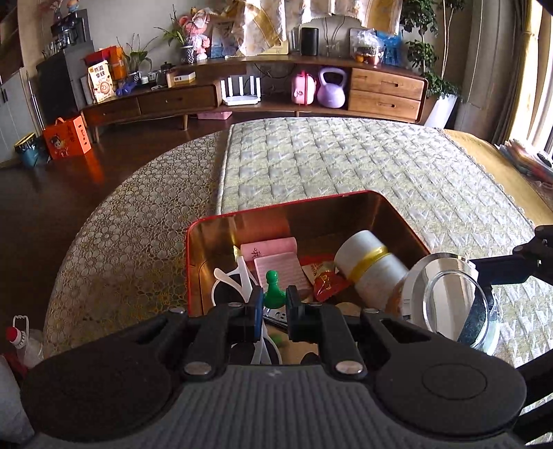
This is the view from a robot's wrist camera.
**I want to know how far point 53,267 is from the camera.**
about 87 cm

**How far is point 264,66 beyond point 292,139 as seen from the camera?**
about 117 cm

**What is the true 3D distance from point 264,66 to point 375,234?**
about 180 cm

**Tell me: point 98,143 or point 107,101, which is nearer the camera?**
point 107,101

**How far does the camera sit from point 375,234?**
about 24 cm

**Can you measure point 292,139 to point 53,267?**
about 119 cm

